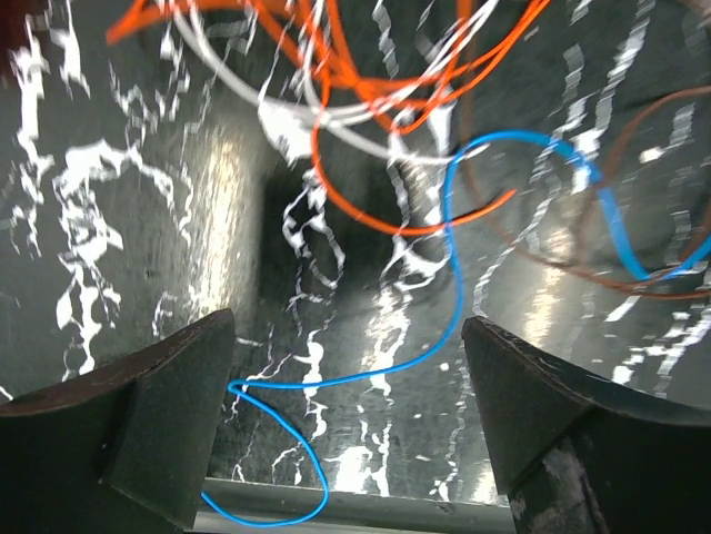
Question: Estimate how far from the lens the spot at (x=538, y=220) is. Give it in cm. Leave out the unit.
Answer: 19.4

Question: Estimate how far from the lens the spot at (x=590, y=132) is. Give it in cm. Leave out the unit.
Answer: 18.5

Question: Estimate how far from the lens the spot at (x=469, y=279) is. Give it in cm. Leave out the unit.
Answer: 20.0

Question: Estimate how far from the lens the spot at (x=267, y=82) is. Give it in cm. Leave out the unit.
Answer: 17.0

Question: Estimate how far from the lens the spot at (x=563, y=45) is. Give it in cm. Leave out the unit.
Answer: 17.4

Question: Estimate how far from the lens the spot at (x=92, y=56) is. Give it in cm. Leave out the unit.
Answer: 16.4

